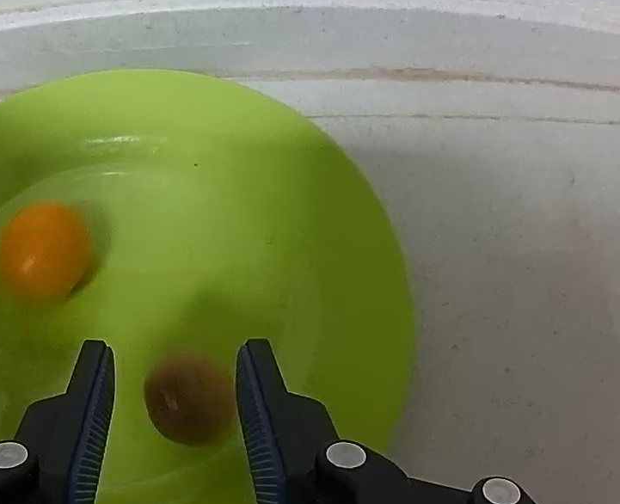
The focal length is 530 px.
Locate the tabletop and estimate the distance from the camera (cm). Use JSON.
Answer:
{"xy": [598, 310], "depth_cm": 21.2}

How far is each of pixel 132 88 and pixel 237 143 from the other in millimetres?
55

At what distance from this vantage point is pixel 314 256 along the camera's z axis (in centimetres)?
19.3

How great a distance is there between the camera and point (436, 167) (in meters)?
0.239

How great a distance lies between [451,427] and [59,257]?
0.494ft

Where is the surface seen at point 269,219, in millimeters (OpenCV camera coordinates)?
(-15, -12, 203)

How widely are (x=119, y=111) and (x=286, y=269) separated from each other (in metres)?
0.101

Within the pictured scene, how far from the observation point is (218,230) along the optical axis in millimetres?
201

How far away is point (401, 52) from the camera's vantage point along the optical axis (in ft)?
0.832

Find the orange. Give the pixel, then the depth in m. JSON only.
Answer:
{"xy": [43, 251], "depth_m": 0.162}

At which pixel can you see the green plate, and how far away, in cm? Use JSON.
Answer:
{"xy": [348, 224], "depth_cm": 19.5}

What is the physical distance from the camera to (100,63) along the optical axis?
23.0 centimetres

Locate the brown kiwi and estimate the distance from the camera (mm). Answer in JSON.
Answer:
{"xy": [189, 397], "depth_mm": 133}

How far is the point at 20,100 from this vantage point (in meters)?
0.206

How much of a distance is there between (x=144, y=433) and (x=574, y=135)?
0.842 feet

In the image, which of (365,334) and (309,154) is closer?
(365,334)

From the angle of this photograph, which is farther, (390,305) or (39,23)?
(39,23)

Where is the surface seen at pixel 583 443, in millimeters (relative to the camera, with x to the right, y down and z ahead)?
(113, 75, 182)

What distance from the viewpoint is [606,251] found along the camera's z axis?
0.228 metres

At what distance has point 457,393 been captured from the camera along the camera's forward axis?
18.7 centimetres

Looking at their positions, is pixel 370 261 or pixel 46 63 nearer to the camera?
pixel 370 261
